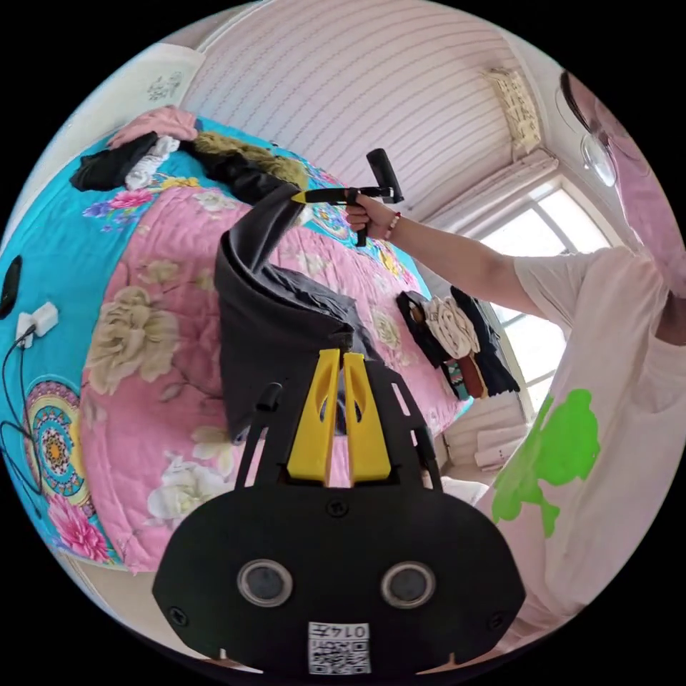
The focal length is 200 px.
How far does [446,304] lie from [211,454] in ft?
3.074

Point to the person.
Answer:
[592,429]

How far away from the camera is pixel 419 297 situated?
3.183ft

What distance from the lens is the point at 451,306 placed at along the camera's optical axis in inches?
31.66

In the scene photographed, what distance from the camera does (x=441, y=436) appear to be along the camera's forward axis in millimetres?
1920

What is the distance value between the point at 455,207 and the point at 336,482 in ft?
8.467

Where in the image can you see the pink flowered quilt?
[149,336]

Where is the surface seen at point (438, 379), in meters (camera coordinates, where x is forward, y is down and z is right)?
(0.900, 0.147, 0.440)

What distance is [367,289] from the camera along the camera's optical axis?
30.22 inches

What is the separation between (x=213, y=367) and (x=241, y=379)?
5.8 cm

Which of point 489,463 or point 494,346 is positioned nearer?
point 494,346

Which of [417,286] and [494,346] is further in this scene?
[417,286]

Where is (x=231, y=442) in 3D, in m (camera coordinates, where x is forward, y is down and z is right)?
(0.241, 0.133, -0.164)

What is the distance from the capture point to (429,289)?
6.796 ft

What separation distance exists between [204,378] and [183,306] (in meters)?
0.136

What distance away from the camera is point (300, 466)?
2.41 inches

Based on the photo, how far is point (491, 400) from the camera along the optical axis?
1638mm

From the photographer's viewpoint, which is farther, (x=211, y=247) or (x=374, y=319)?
(x=374, y=319)

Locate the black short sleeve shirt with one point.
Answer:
(264, 321)

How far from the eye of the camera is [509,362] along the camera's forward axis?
1.642 metres
